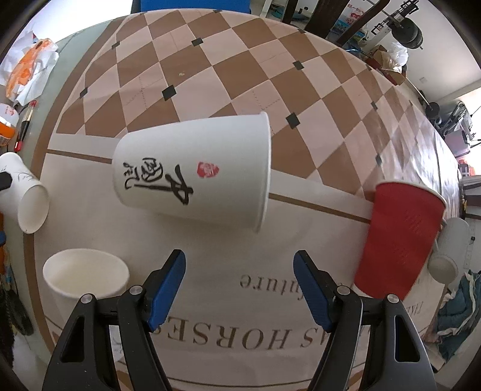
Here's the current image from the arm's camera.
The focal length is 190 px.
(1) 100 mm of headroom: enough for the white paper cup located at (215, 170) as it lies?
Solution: Yes
